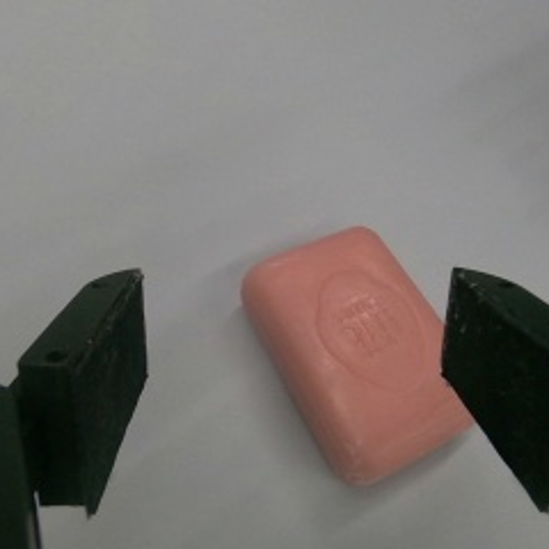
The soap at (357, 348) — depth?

About 15.3 cm from the camera.

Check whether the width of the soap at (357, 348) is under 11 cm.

yes

